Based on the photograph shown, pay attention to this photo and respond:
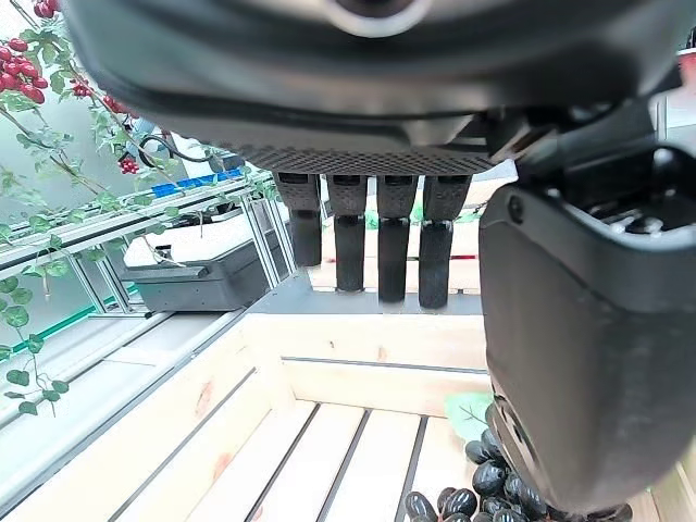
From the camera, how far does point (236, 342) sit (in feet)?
1.201

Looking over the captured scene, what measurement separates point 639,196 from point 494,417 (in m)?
0.076

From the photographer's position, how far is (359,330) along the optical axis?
36.8 cm

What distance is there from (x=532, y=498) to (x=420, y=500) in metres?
0.086

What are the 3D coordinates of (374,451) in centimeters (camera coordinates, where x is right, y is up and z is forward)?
(1.0, -18.5, 34.0)

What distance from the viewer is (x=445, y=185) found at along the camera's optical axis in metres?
0.120

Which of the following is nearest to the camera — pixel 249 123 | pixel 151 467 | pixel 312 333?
pixel 249 123

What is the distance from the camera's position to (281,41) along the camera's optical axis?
4.2 centimetres

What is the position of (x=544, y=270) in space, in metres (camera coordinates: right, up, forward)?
(0.035, 0.000, 0.064)

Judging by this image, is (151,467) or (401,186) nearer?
(401,186)

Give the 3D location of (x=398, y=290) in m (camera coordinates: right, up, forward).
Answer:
(0.018, -0.010, 0.172)

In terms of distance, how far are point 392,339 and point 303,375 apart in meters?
0.137

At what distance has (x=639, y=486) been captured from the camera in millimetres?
70

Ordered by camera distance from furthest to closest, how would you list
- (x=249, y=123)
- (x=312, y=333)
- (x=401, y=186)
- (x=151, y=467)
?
(x=312, y=333)
(x=151, y=467)
(x=401, y=186)
(x=249, y=123)

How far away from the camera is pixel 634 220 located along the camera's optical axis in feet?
0.194

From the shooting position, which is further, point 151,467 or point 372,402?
point 372,402

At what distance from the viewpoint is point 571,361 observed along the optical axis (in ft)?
0.209

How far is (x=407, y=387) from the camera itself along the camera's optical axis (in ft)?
1.222

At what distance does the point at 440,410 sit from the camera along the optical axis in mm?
366

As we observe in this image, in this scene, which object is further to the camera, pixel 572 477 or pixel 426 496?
pixel 426 496

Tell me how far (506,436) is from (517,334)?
4.1 cm

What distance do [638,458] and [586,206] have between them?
0.052 meters

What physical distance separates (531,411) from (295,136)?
0.084m
